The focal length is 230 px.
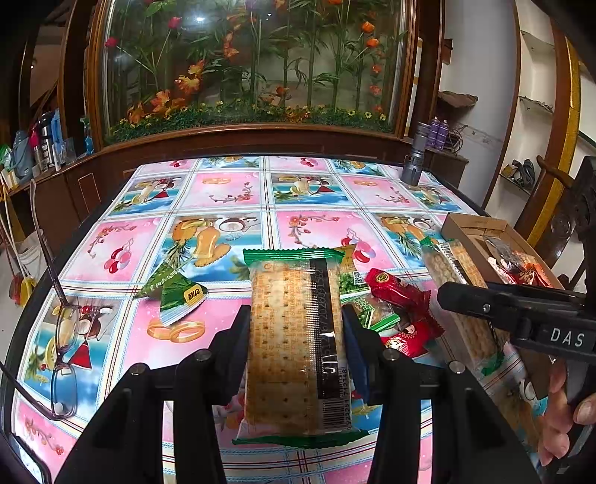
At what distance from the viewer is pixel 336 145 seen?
1185mm

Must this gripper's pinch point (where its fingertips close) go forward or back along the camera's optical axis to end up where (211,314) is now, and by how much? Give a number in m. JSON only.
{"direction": "forward", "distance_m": 0.049}

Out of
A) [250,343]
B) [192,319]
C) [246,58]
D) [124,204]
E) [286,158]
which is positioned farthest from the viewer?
[246,58]

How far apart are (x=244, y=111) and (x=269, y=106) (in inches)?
5.15

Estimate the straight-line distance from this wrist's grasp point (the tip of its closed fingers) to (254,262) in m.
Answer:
0.037

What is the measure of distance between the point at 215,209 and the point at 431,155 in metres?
1.427

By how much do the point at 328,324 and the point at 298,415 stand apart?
0.045 metres

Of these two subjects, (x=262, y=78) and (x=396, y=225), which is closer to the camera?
(x=396, y=225)

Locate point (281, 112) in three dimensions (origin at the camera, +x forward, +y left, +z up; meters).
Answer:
(1.063, 0.082, 0.734)

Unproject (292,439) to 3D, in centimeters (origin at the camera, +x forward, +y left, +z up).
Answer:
(6.8, 0.2, -7.5)

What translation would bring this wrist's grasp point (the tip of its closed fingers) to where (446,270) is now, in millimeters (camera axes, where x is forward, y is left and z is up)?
(0, -101, 22)

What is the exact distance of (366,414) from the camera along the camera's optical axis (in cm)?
12.2

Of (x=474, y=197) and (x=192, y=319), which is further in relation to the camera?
(x=474, y=197)

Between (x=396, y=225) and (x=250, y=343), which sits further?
(x=396, y=225)

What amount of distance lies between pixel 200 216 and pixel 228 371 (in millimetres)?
263

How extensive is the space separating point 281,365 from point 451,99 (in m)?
1.743

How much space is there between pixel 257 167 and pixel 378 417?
44.4 cm

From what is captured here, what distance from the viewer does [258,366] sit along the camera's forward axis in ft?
0.302

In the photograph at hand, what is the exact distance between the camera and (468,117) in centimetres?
111.4

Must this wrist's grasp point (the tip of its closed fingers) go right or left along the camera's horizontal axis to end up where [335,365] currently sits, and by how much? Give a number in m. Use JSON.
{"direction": "right", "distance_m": 0.018}

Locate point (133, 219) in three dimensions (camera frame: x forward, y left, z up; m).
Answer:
(0.281, 0.247, 0.048)

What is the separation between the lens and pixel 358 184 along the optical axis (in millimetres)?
428

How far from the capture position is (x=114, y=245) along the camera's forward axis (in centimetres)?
23.3

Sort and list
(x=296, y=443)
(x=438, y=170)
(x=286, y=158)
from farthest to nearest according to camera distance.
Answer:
(x=438, y=170) > (x=286, y=158) > (x=296, y=443)

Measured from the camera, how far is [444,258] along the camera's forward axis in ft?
0.439

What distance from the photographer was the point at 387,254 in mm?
260

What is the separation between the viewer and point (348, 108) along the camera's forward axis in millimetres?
1147
